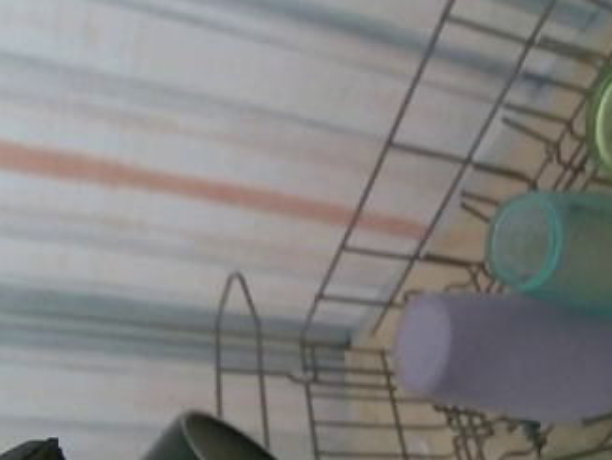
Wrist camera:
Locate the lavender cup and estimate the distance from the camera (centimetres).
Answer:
505,353, 40.5 cm
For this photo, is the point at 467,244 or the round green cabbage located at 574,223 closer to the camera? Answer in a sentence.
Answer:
I can't answer that: there isn't a round green cabbage in the photo.
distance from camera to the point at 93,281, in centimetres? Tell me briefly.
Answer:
99.5 cm or so.
